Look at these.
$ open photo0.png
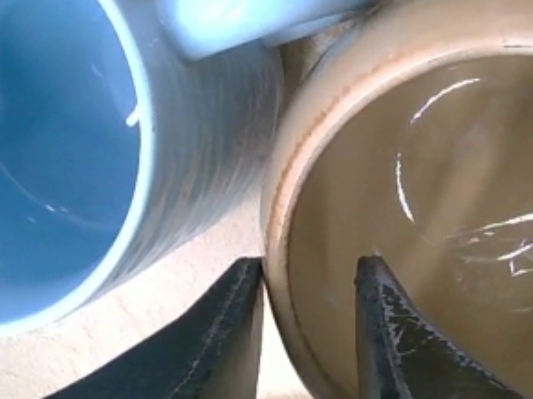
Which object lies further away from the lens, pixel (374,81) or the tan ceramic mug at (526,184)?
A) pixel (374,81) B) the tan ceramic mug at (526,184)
B

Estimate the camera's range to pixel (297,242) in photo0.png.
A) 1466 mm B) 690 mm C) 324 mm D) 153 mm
D

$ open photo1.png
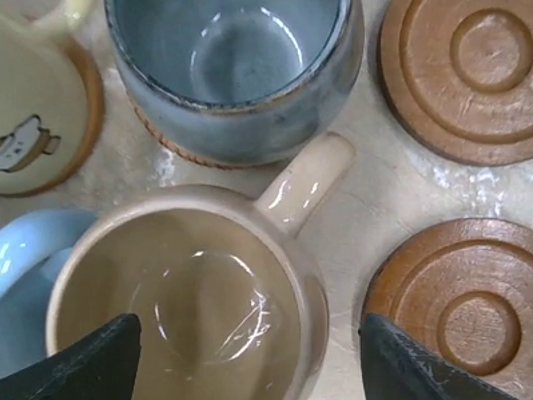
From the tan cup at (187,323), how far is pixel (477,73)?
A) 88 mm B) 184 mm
B

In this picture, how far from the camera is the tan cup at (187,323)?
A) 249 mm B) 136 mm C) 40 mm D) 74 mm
A

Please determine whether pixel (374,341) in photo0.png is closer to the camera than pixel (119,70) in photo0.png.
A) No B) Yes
B

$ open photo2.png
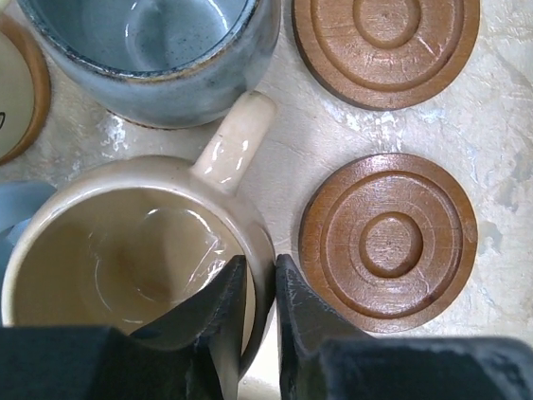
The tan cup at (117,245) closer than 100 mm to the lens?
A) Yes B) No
B

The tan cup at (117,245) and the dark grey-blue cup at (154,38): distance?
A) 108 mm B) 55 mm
A

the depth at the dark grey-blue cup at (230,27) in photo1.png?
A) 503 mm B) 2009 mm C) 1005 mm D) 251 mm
D

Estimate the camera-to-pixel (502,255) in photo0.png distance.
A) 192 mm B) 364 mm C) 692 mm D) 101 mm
A

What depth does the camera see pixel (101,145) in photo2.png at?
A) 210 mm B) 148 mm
A

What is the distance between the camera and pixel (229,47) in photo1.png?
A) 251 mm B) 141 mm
A

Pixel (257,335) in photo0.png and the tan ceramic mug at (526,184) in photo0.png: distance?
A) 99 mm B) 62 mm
A

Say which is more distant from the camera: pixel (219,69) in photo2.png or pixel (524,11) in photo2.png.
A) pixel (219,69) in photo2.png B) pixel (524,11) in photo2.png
B

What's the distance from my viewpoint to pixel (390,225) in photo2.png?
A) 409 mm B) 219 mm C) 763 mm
B

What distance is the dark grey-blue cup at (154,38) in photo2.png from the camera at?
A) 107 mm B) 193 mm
B

